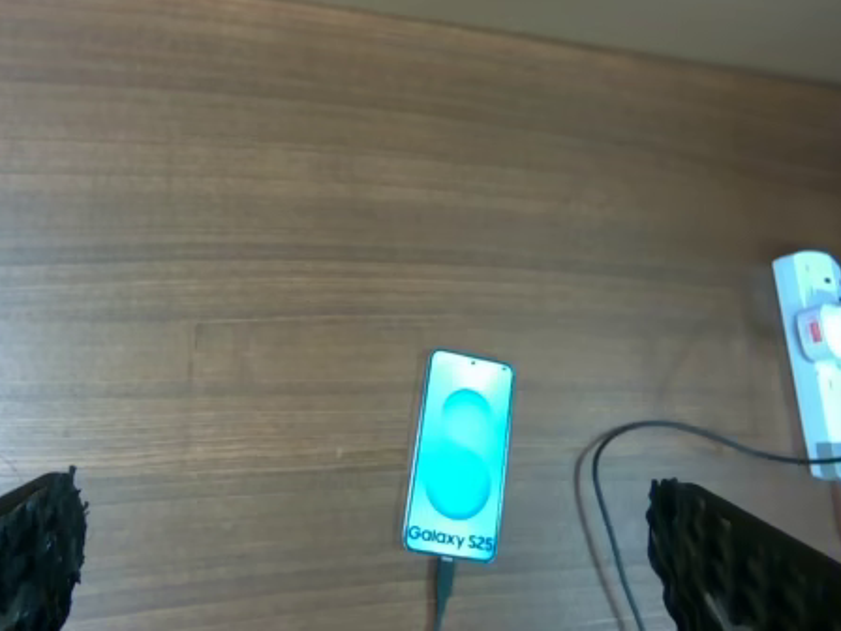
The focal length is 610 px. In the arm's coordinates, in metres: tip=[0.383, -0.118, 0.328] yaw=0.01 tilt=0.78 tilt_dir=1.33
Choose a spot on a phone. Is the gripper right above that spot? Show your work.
Phone: at (462, 442)
Spot straight below the gripper: (251, 484)
Gap right in the picture ≈ 0.151 m
Gap up in the picture ≈ 0.032 m
Picture right, in the arm's axes = (cos(yaw), sin(yaw)) = (cos(0.01), sin(0.01)) = (1.000, 0.010)
Picture up, in the arm's axes = (-sin(yaw), cos(yaw)) = (-0.010, 1.000)
Move = gap right × picture right + gap up × picture up = 0.151 × (1.000, 0.010) + 0.032 × (-0.010, 1.000) = (0.151, 0.034) m
New position = tip + move = (0.383, -0.118) + (0.151, 0.034) = (0.534, -0.084) m
Length of the move = √(0.151² + 0.034²) = 0.155 m
Lined up (within 0.02 m)? 0.155 ≥ 0.02, so no
